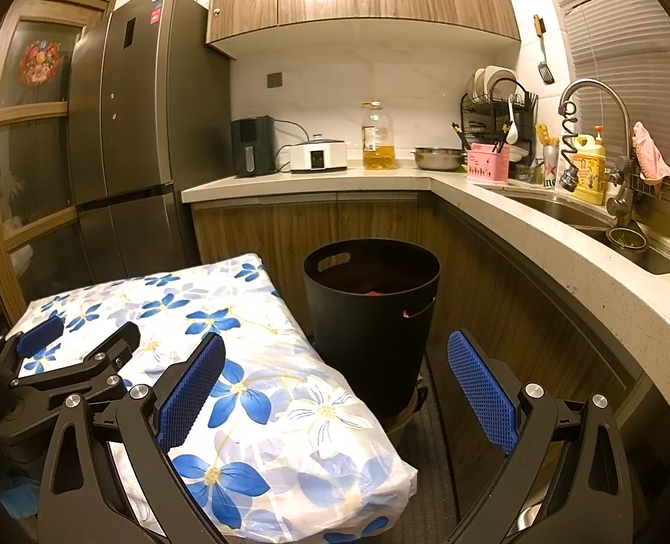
<question>Point to a kitchen counter.</question>
<answer>(543, 224)</answer>
<question>How far away does the air fryer sit from the point where this was shot?</question>
<answer>about 116.6 centimeters</answer>
<question>I want to know how far the black round trash bin is from the camera.</question>
<answer>about 35.2 centimeters</answer>
